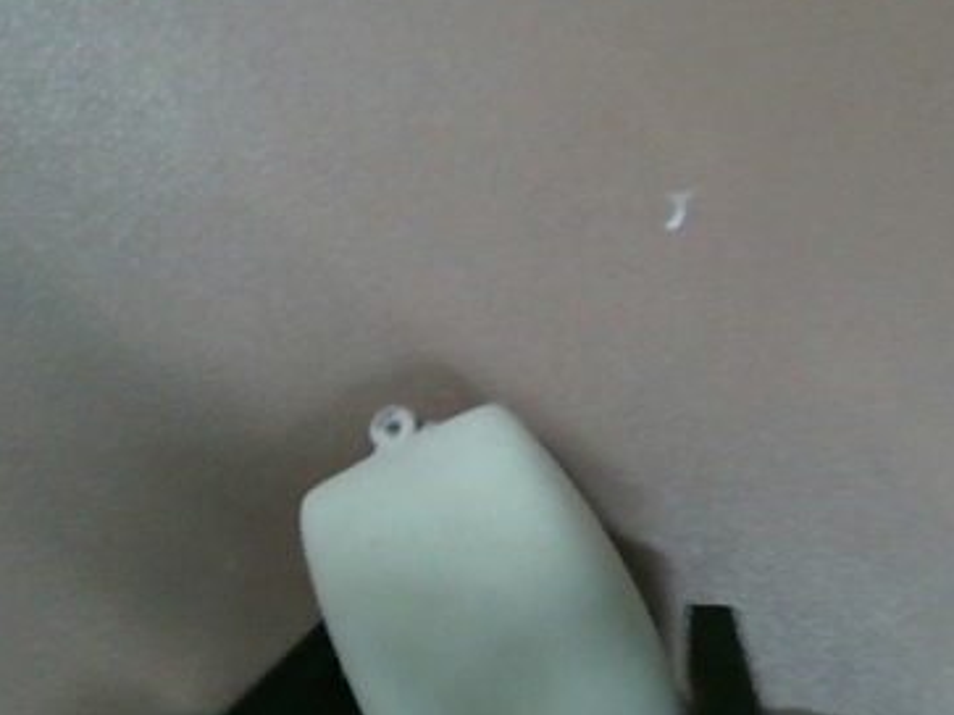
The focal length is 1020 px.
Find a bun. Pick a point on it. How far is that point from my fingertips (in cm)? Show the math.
Where the fingertips would meet: pixel (525, 696), depth ~ 16.4 cm
Bun: pixel (495, 653), depth ~ 12.6 cm
Forward = object depth - fingertip depth = 12.6 - 16.4 = -3.8 cm
Right of the fingertips ~ -0.1 cm
Down from the fingertips ~ -2.0 cm
Straight-line distance = sqrt(forward**2 + right**2 + down**2) = sqrt((-3.8)**2 + (-0.1)**2 + (-2.0)**2) = 4.3 cm
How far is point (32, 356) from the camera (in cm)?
14.1
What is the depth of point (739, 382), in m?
0.166
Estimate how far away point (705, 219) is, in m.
0.164
